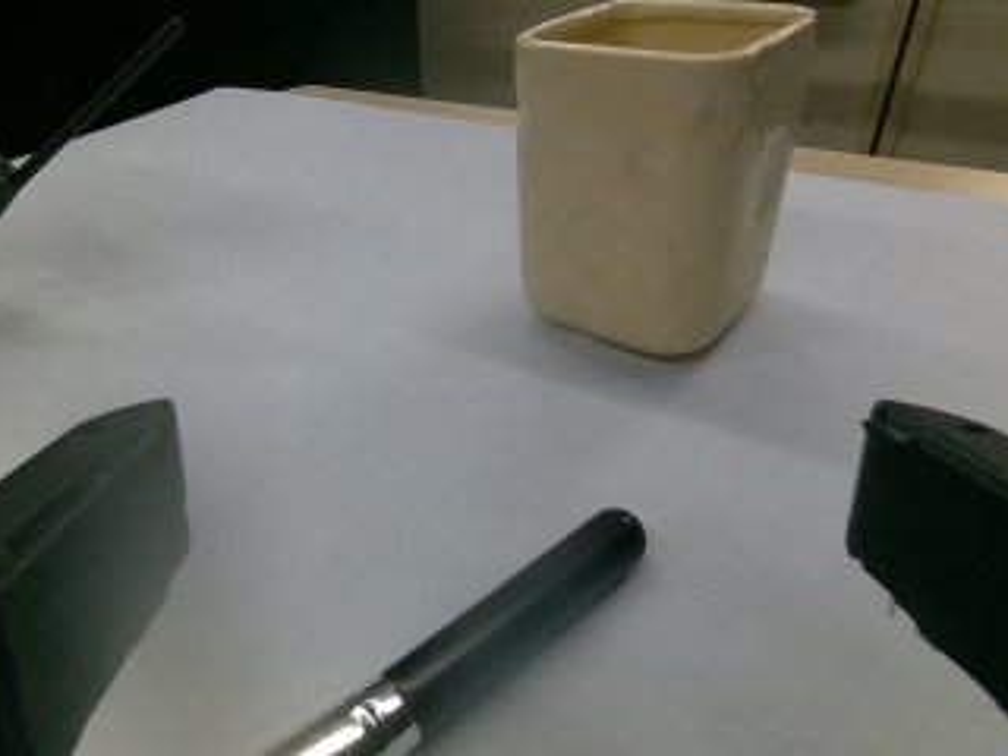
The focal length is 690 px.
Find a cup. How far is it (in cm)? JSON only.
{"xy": [659, 86], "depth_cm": 19.8}
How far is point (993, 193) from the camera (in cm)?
38.2
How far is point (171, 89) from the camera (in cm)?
97.3
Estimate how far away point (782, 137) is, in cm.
23.2
